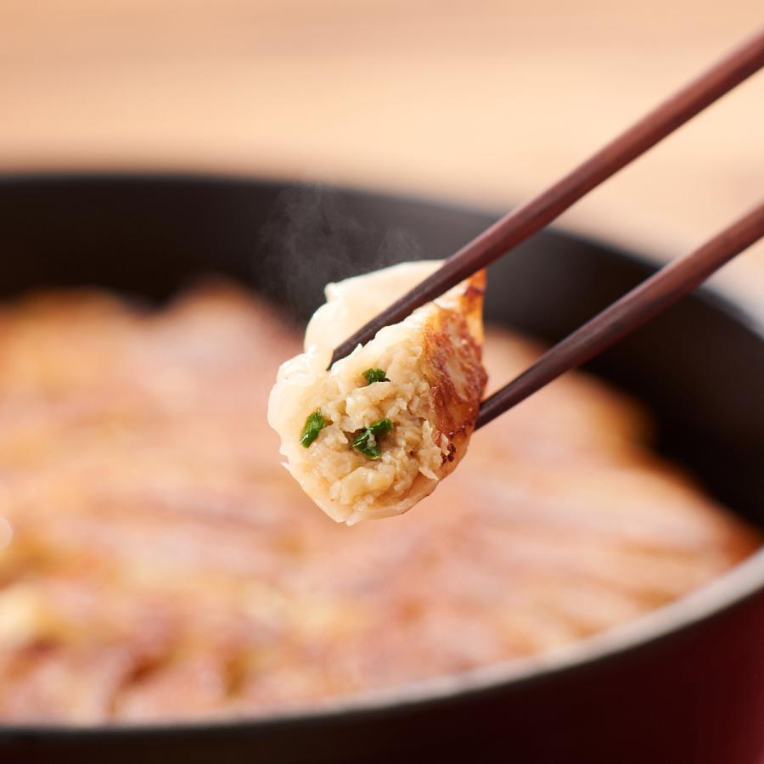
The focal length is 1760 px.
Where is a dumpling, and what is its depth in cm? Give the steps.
Pixel: (383, 396)
Edge pixels: (324, 510), (439, 263)
Apparent size = √((439 − 324)² + (510 − 263)²) = 272 px
Actual size ≈ 4.5 cm
Depth = focal length × actual size ÷ apparent size = 1760 × 4.5 ÷ 272 = 29.1 cm
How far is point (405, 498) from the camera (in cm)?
28.7
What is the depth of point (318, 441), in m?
0.29
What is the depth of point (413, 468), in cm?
28.6
